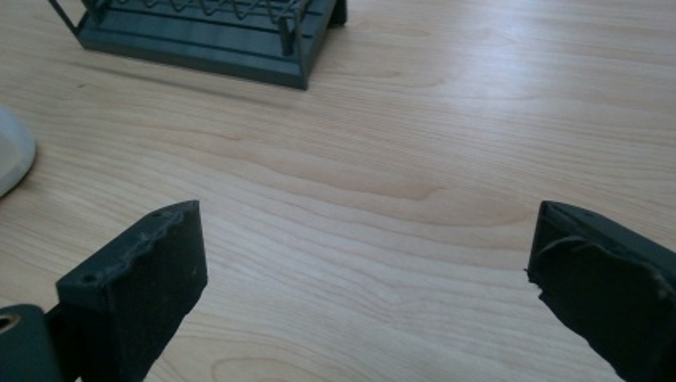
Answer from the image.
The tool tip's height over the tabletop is 7.4 centimetres.
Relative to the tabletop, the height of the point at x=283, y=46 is 2.4 centimetres.
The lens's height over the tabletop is 17.1 centimetres.
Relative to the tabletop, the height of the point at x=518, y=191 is 0.0 centimetres.
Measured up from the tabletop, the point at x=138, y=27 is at 1.9 centimetres.
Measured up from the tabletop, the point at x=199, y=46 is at 1.6 centimetres.
